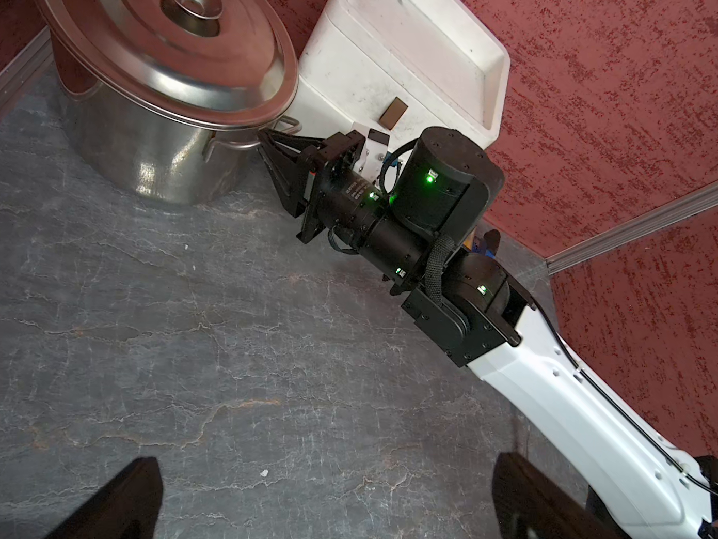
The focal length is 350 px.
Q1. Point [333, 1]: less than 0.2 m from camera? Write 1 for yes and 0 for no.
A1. 0

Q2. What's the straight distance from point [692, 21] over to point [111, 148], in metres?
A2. 0.825 m

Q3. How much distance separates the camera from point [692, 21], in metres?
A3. 0.570 m

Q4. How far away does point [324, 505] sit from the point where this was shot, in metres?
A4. 0.423 m

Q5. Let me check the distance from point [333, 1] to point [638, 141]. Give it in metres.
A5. 0.673 m

